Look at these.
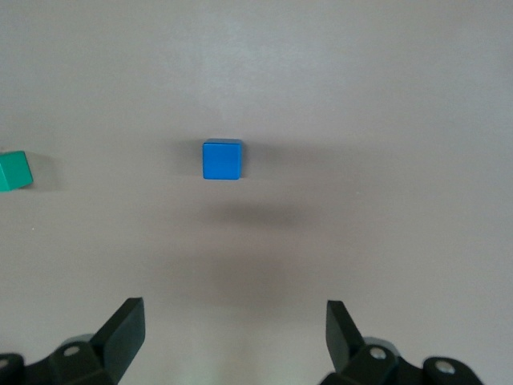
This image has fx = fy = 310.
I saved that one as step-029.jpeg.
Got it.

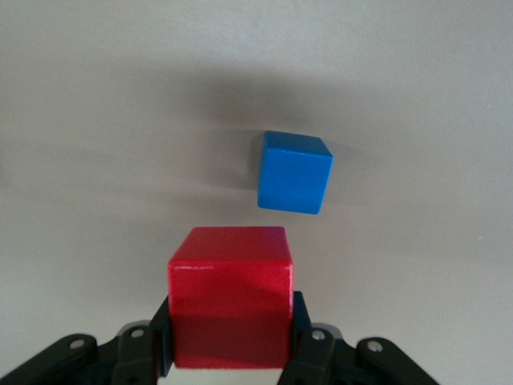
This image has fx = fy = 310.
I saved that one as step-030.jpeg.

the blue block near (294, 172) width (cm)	5.1
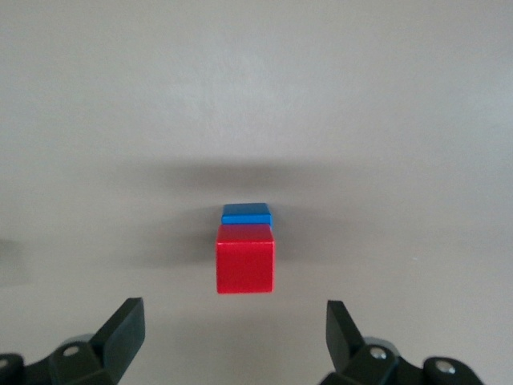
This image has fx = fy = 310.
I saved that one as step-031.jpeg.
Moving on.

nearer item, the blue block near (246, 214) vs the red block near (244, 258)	red block
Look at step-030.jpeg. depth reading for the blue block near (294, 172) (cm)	22.5
